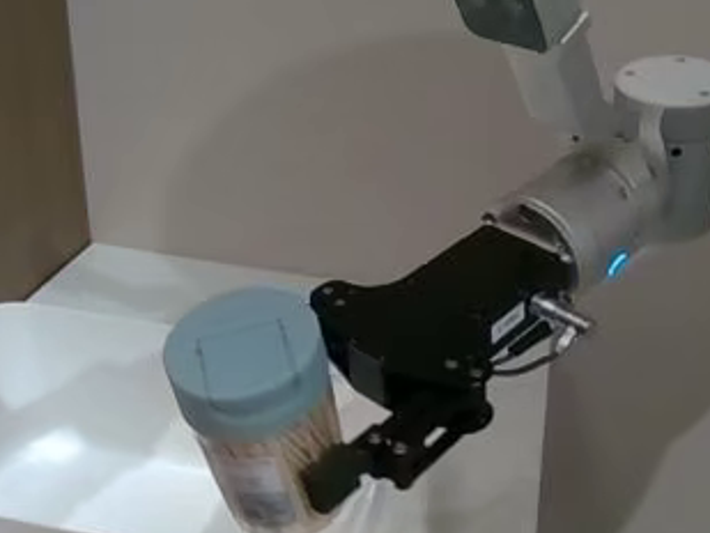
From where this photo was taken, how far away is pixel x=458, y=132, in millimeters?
856 mm
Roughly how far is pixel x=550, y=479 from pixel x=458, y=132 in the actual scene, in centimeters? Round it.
43 cm
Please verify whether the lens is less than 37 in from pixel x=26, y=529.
yep
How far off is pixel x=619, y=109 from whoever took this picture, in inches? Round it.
17 in
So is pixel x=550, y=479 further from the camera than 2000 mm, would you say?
nope
